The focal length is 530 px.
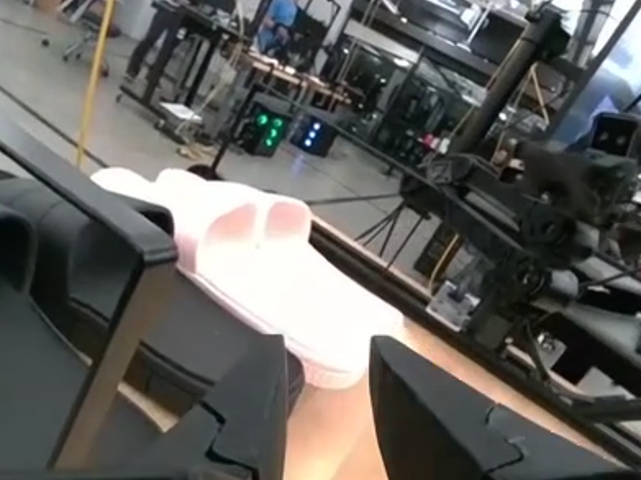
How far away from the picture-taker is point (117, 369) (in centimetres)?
10.1

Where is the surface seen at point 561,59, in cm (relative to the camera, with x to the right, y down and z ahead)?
(53.4, -40.1, 124.1)

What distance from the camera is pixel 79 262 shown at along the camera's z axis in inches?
10.05

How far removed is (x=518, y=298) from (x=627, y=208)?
178 mm

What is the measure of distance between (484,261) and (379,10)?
4331 millimetres

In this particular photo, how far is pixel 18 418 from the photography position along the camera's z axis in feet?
0.565

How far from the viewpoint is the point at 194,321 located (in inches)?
11.17

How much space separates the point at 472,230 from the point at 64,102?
351.5cm

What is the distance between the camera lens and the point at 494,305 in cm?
68.7

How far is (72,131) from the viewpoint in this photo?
10.196 feet

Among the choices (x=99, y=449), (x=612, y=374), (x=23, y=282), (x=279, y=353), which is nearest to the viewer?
(x=279, y=353)

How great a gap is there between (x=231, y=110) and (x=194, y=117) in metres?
0.292

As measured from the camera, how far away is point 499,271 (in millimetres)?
687

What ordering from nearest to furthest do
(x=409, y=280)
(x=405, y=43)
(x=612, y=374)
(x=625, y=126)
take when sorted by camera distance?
(x=625, y=126), (x=409, y=280), (x=612, y=374), (x=405, y=43)

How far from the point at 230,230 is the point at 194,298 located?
0.299 ft

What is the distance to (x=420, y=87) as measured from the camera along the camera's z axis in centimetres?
465.9

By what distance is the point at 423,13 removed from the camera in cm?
464.4

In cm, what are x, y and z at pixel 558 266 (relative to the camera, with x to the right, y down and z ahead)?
(27.9, 3.2, 64.8)

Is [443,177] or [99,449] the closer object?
[99,449]

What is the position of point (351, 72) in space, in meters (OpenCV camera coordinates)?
(0.258, -1.435, 4.669)

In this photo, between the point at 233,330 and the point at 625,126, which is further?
the point at 625,126

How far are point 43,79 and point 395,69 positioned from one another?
2.801m

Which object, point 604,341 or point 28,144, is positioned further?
point 604,341
